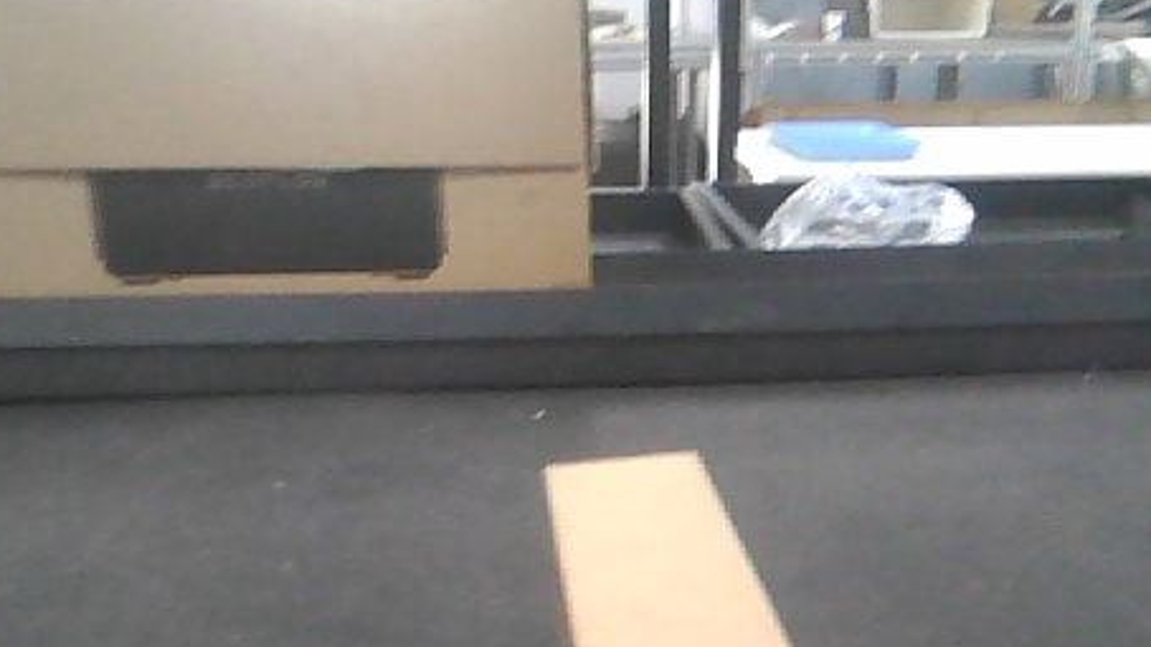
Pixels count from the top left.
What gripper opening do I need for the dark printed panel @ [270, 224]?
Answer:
~7.2 centimetres
